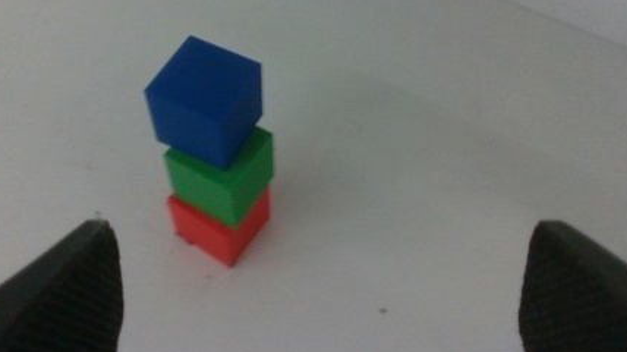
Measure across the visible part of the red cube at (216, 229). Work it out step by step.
Real size ≈ 6.2 cm
Edges: (177, 233), (264, 225)
Size in pixels = √((264 - 177)² + (233 - 225)²) = 87 px
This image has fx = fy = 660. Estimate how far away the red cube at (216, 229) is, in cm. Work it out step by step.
Distance = focal length · real size / size in pixels = 660 · 6.2 / 87 = 47.0 cm
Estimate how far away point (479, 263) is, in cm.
47.3
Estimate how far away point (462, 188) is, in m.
0.514
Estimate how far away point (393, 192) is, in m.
0.508
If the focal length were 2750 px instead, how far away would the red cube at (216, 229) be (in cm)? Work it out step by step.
Distance = focal length · real size / size in pixels = 2750 · 6.2 / 87 = 196.0 cm
